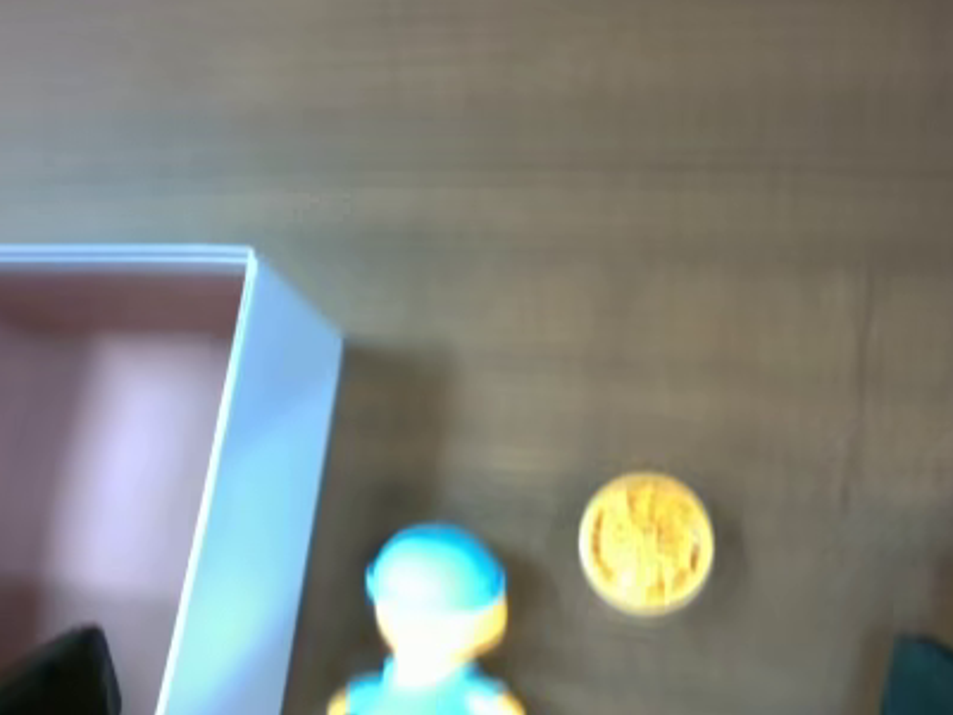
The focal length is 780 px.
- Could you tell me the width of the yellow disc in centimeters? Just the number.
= 5.1
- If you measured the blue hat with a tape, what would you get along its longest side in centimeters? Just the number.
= 5.0
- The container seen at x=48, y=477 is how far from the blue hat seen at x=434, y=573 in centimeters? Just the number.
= 22.4
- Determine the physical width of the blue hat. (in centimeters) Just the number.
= 3.3
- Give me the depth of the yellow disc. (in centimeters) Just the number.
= 30.2
